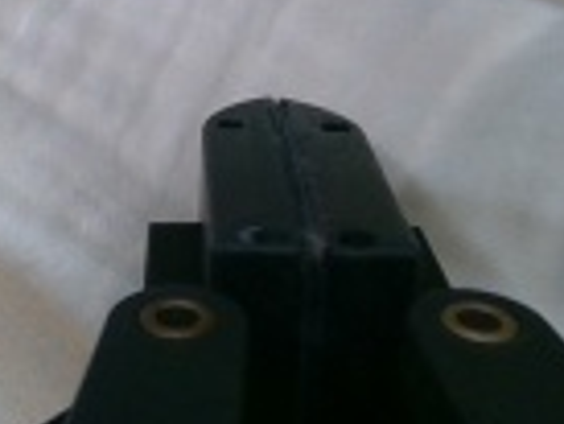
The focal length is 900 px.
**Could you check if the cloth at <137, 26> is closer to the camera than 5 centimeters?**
nope

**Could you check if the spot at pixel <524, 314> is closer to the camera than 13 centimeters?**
yep

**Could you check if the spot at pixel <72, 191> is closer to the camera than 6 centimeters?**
nope

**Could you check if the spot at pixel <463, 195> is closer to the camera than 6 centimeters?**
nope

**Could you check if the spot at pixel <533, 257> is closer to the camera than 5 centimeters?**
nope

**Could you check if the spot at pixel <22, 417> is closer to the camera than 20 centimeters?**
yep

